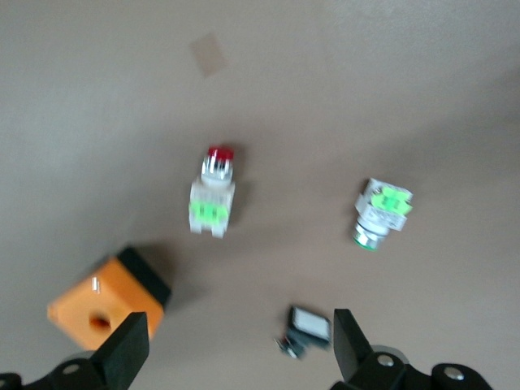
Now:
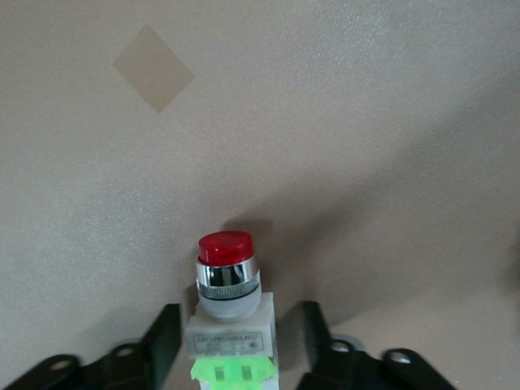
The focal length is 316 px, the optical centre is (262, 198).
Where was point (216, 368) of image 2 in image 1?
[201, 207]
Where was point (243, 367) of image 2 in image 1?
[213, 210]
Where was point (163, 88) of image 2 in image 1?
[210, 66]
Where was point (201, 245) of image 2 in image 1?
[209, 149]
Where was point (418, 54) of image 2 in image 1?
[334, 90]
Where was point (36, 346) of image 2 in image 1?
[103, 179]
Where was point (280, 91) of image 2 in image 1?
[267, 87]
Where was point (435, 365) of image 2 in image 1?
[302, 240]
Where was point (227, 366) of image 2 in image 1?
[206, 208]
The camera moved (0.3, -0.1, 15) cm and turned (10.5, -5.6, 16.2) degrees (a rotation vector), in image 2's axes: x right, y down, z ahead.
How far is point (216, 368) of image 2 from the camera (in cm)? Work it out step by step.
In image 1: (201, 207)
Lens distortion: small
With the camera's turn undone = (201, 207) rotated by (-10.5, 5.6, -16.2) degrees = (244, 277)
Shift in y = 277 - 368 = -91 px
Pixels from centre = 277 - 198 = 79 px
Depth = (focal length * move down - pixels from centre * move ahead) / shift = (316 * (-0.1) - 79 * 15) / (-91) = (-31.6 - 1185) / (-91) = -1216.6 / (-91) = 13.4 cm
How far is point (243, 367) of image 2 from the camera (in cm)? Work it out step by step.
In image 1: (213, 210)
Lens distortion: small
With the camera's turn undone = (213, 210) rotated by (-10.5, 5.6, -16.2) degrees = (257, 277)
Shift in y = 277 - 367 = -90 px
Pixels from centre = 277 - 198 = 79 px
Depth = (focal length * move down - pixels from centre * move ahead) / shift = (316 * (-0.1) - 79 * 15) / (-90) = (-31.6 - 1185) / (-90) = -1216.6 / (-90) = 13.5 cm
